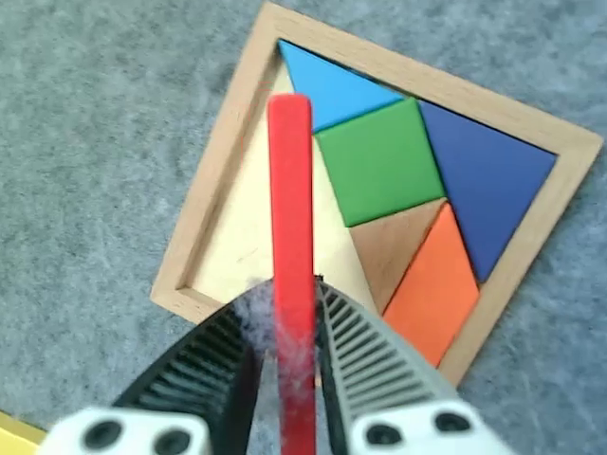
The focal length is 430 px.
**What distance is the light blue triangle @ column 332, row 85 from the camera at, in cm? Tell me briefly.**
The camera sees the light blue triangle @ column 332, row 85 at a depth of 13.6 centimeters.

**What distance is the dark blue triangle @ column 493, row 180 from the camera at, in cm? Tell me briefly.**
The camera sees the dark blue triangle @ column 493, row 180 at a depth of 13.5 centimeters.

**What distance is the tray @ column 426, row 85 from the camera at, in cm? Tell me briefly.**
The camera sees the tray @ column 426, row 85 at a depth of 13.1 centimeters.

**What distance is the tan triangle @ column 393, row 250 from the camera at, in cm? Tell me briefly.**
The camera sees the tan triangle @ column 393, row 250 at a depth of 14.3 centimeters.

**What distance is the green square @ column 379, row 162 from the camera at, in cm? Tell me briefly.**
The camera sees the green square @ column 379, row 162 at a depth of 13.9 centimeters.

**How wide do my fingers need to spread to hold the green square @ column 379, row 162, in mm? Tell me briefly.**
The green square @ column 379, row 162 measures 33 millimeters across.

